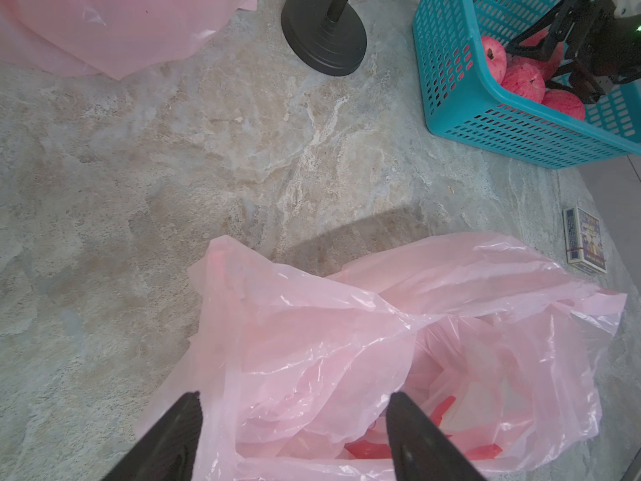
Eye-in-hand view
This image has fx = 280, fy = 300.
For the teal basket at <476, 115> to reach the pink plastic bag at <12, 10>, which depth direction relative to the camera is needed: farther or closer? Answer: closer
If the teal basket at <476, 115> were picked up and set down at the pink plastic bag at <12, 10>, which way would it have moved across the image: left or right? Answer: left
